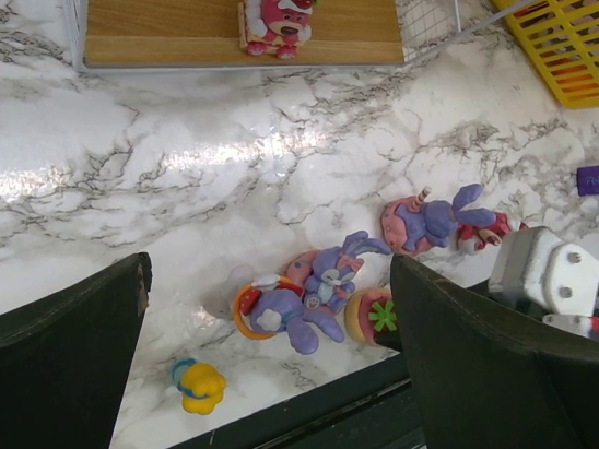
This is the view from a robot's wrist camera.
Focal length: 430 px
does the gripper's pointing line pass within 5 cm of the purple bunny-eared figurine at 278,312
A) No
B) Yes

A

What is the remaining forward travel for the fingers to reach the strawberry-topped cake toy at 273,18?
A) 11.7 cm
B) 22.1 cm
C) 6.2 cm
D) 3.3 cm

B

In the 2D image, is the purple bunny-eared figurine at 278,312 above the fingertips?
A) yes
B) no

B

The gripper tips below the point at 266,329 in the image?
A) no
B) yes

A

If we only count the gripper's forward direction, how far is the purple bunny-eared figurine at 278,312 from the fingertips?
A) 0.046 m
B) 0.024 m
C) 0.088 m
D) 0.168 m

A

